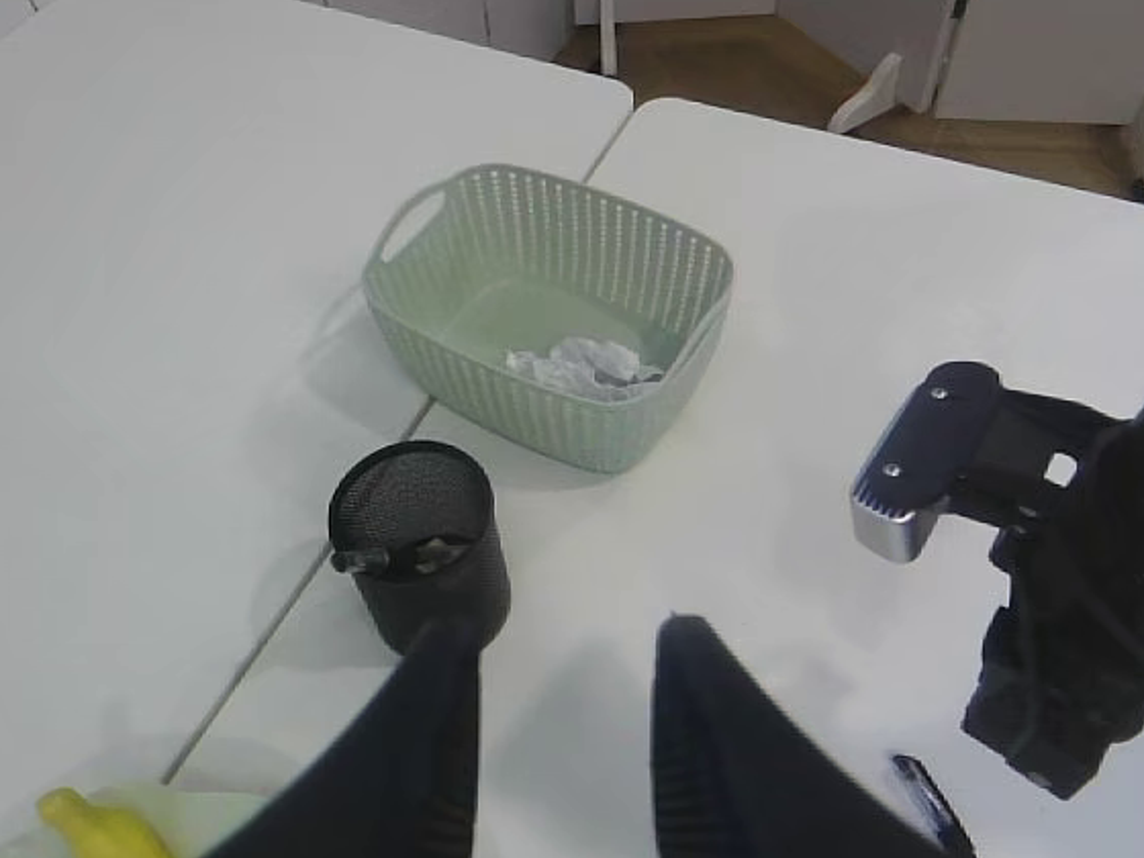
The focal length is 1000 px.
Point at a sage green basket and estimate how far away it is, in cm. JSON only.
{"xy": [501, 260], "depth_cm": 71.6}
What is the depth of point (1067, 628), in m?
0.35
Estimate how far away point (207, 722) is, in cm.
55.5
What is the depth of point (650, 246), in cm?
65.0
